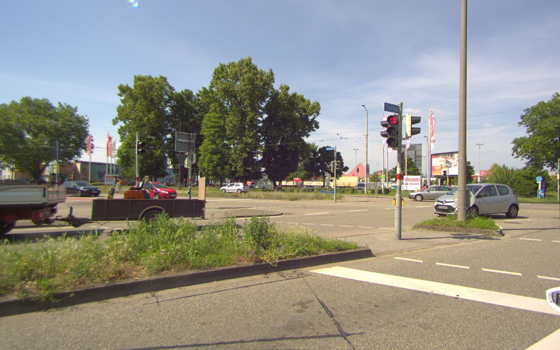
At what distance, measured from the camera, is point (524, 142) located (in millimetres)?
36954

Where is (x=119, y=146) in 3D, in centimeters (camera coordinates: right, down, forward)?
(-3565, -649, 6287)

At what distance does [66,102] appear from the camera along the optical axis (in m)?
77.9

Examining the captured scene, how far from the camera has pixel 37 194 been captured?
6.99m

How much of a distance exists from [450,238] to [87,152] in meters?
77.9

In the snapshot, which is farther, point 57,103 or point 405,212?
point 57,103

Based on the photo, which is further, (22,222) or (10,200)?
(22,222)

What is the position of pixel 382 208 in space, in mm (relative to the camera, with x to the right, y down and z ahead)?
(5507, 1657, 15711)

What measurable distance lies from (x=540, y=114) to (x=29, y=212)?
167ft

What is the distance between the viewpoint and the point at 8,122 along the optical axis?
2533 inches

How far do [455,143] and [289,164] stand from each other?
44490mm

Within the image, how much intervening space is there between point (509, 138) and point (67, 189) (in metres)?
48.7

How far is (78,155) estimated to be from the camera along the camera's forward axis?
7672 cm

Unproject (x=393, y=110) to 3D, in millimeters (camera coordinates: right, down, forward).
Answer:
(2869, -1663, 7411)

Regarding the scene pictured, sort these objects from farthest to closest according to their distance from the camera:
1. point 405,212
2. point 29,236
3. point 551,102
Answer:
point 551,102, point 405,212, point 29,236

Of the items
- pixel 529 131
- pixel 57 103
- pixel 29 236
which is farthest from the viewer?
pixel 57 103

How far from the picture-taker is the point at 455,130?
896 cm

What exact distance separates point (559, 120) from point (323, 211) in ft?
124

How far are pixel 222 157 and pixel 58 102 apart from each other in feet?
191

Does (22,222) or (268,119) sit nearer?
(22,222)

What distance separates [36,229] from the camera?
8494 millimetres

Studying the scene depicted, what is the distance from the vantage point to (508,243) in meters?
6.91

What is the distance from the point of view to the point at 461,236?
761cm
